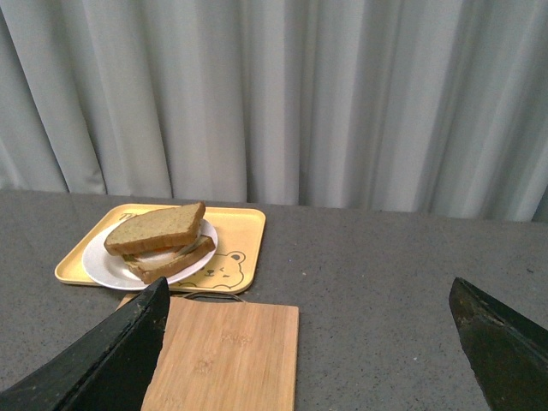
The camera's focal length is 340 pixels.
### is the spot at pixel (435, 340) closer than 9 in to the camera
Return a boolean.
False

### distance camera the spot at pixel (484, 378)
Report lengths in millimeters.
Roughly 86 mm.

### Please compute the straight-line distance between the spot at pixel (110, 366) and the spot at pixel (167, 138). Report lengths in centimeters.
Roughly 66.8 cm.

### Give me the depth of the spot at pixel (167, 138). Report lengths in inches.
Roughly 27.1 in.

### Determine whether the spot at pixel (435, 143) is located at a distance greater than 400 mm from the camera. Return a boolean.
True

